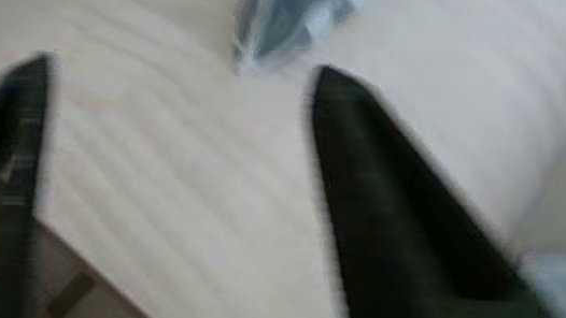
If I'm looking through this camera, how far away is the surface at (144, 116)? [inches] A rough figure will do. 10
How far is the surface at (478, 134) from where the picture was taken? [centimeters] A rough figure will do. 26
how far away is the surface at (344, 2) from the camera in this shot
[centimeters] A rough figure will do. 28
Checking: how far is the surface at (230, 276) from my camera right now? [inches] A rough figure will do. 9
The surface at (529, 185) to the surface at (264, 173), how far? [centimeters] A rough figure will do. 9
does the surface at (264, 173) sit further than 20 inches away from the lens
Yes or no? no
